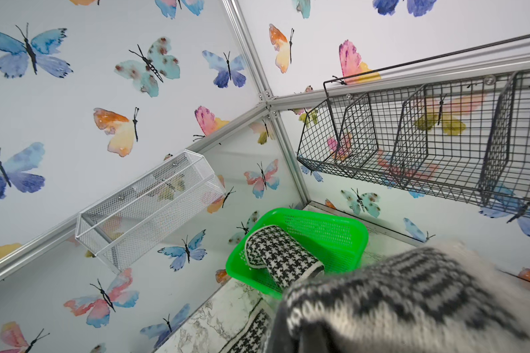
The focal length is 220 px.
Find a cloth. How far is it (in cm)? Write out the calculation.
Position in the image: (275, 252)
Opposite edges: (269, 273), (297, 241)
Size in pixels = √((297 - 269)² + (273 - 241)²) = 43 px
Real size ≈ 11.7 cm
Distance from the camera = focal length · real size / size in pixels = 220 · 11.7 / 43 = 59.9 cm
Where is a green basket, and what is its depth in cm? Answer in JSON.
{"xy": [332, 236], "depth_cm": 66.7}
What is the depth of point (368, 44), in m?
0.440
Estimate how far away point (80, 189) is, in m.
0.529
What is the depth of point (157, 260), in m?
0.655
